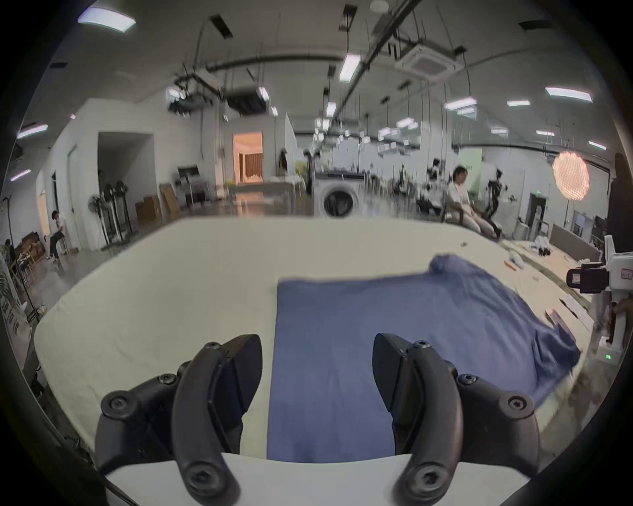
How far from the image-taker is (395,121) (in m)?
6.55

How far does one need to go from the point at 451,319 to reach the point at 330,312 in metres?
0.27

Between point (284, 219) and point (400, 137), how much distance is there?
8.54 meters

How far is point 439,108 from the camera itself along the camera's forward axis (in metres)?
4.71

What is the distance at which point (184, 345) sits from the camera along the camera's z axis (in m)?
0.25

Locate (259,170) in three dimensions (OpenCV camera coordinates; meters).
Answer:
(-2.172, -3.136, 6.399)

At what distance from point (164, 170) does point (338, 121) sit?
6.71 metres

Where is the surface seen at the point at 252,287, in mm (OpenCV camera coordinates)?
(-156, 82, 433)

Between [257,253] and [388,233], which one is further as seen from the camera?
[388,233]

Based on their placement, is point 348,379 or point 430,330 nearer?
point 348,379

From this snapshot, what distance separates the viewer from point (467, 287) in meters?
0.41

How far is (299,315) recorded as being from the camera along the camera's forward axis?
35.1 cm

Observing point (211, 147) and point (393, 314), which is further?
point (211, 147)

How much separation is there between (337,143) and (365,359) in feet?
26.78

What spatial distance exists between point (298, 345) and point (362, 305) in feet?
0.53

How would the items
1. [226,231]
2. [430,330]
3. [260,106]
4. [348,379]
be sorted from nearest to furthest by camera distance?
[348,379] < [430,330] < [226,231] < [260,106]

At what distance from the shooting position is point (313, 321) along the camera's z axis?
34.0 centimetres

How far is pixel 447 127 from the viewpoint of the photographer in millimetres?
4986

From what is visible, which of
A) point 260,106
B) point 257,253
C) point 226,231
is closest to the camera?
point 257,253

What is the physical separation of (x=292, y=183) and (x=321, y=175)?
1.204ft

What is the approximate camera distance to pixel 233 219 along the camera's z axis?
1025 millimetres

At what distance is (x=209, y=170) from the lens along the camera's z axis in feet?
17.77

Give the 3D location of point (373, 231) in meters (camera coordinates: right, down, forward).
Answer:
(0.266, -0.105, 0.857)
